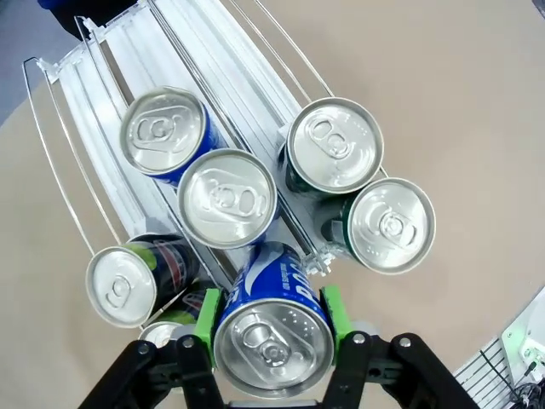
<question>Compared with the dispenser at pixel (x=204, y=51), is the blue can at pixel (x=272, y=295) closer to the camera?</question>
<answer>yep</answer>
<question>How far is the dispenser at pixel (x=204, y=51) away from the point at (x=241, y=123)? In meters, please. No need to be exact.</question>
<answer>About 0.09 meters apart.</answer>
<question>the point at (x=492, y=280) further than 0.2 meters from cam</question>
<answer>yep</answer>
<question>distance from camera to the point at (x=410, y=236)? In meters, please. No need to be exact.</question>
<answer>Its depth is about 0.16 meters.</answer>
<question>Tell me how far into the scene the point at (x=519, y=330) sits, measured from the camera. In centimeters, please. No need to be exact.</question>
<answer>Approximately 42 centimeters.</answer>
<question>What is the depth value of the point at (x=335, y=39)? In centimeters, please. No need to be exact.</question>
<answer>Around 30 centimeters.</answer>
